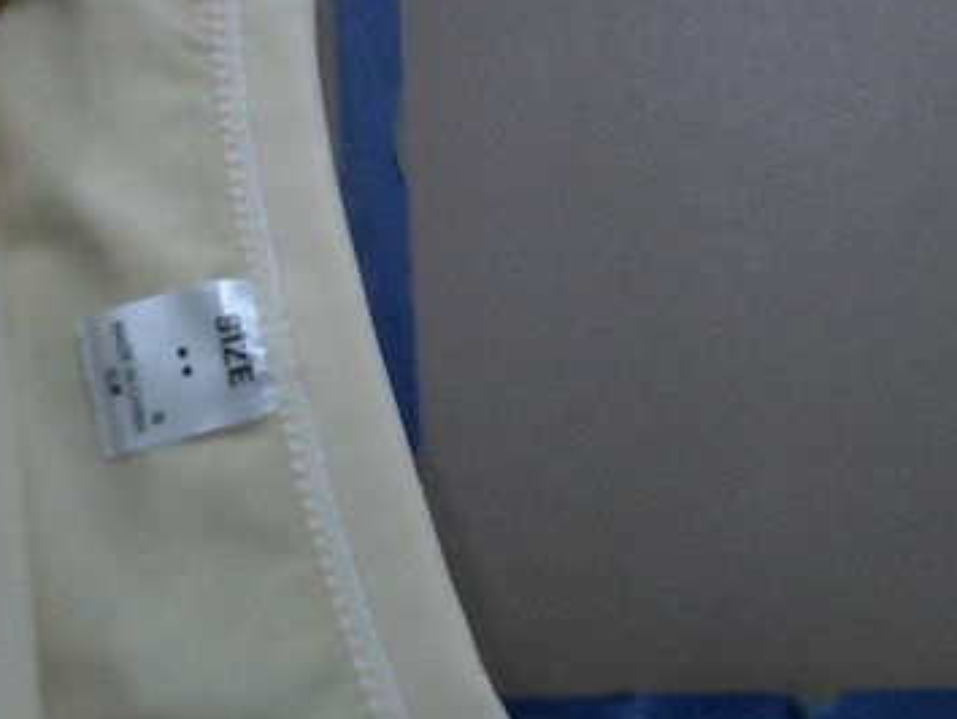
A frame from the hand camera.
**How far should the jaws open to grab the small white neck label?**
0.025 m

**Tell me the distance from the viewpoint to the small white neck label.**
0.172 m

